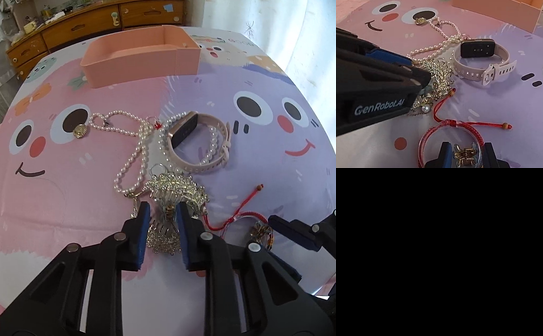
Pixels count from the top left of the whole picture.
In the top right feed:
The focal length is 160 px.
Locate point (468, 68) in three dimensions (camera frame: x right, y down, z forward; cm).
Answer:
(2.9, -1.6, 16.6)

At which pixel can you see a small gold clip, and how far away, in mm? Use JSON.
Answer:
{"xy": [464, 155], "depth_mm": 124}

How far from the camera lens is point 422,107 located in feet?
0.535

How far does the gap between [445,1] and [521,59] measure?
8.55 inches

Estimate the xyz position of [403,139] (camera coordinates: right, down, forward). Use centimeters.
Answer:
(-3.6, 5.1, 14.7)

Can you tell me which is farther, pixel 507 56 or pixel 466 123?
pixel 507 56

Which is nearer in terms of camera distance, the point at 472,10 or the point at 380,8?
the point at 472,10

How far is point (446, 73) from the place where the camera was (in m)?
0.181

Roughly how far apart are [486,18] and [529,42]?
91mm

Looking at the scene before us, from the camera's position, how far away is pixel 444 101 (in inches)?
6.64

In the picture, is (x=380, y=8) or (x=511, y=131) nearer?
(x=511, y=131)

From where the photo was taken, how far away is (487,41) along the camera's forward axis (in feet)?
0.620

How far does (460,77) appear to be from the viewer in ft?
0.615

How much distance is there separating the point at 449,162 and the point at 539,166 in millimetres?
90

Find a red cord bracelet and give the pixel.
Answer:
[451,127]

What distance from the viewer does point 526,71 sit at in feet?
0.620

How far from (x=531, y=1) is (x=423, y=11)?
24.6 cm

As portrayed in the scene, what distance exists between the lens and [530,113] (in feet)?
0.496

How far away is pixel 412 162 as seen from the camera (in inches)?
5.22
